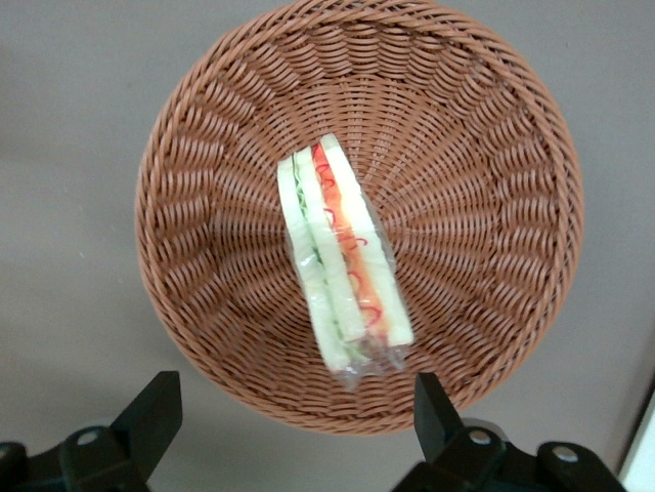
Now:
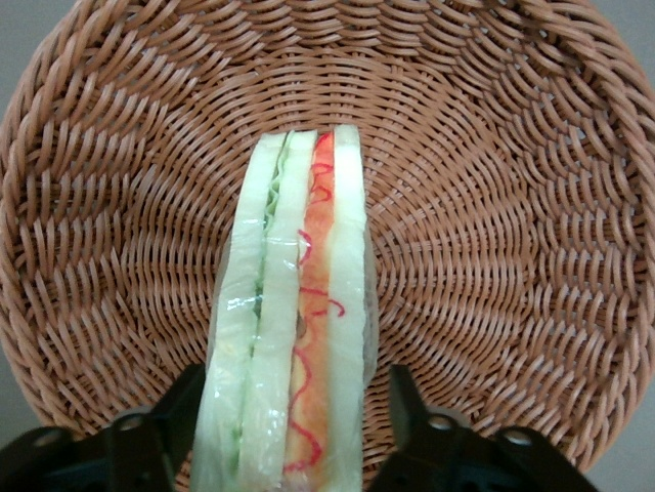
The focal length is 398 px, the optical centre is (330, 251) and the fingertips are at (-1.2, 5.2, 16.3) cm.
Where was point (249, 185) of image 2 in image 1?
[283, 195]
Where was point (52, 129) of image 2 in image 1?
[160, 212]
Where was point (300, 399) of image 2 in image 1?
[360, 293]
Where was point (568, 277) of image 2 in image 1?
[519, 220]
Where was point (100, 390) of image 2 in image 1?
[245, 361]
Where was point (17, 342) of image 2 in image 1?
[188, 344]
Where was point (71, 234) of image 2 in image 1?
[189, 271]
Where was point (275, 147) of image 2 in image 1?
[289, 166]
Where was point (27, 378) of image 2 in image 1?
[201, 365]
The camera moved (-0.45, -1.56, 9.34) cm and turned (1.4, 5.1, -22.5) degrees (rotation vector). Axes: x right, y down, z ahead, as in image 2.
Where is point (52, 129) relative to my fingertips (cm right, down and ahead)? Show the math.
In image 1: (160, 212)
Lens distortion: small
Corrected for the turn = (160, 212) rotated by (-1.4, -5.1, 22.5) degrees = (146, 149)
Shift in x = 146 - 52 = 94 px
Pixels from centre = 146 - 330 = -184 px
Depth = (focal length · move right - pixels from centre · move ahead) / shift = (398 · (-0.45) - (-184) · 9.34) / 94 = (-179.1 - (-1718.56)) / 94 = 1539.46 / 94 = 16.4 cm
Right of the camera = (x - centre x) · depth / focal length = (52 - 330) · 16.4 / 398 = -11.5 cm
Down from the camera = (y - centre y) · depth / focal length = (129 - 251) · 16.4 / 398 = -5.0 cm
Offset = (right, down, depth) - fingertips = (-11.5, -5.0, 16.4) - (-1.2, 5.2, 16.3) = (-10.3, -10.2, 0.1) cm
Between the fingers? no
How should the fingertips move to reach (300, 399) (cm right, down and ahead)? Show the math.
In image 1: (360, 293)
Lens distortion: small
Corrected for the turn = (360, 293) rotated by (-1.4, -5.1, 22.5) degrees = (305, 304)
Shift in y = 304 - 399 = -95 px
Pixels from centre = 304 - 251 = 53 px
Depth = (focal length · move down - pixels from centre · move ahead) / shift = (398 · (-1.56) - 53 · 9.34) / (-95) = (-620.88 - 495.02) / (-95) = -1115.9 / (-95) = 11.7 cm
Right of the camera = (x - centre x) · depth / focal length = (300 - 330) · 11.7 / 398 = -0.9 cm
Down from the camera = (y - centre y) · depth / focal length = (399 - 251) · 11.7 / 398 = 4.4 cm
Offset = (right, down, depth) - fingertips = (-0.9, 4.4, 11.7) - (-1.2, 5.2, 16.3) = (0.3, -0.8, -4.6) cm
Between the fingers? maybe
